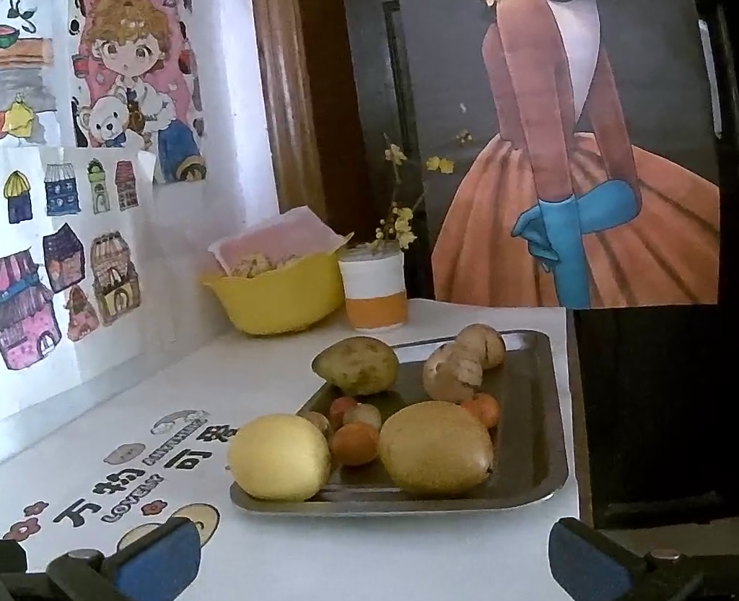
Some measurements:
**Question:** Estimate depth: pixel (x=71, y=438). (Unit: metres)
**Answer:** 0.456

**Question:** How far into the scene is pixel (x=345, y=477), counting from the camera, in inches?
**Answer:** 13.2

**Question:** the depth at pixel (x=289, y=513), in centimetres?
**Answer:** 28.3

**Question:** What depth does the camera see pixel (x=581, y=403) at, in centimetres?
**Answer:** 40.8

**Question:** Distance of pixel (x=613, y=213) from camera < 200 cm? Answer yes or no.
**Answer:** Yes.

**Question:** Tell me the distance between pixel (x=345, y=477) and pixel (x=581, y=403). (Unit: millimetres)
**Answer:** 204

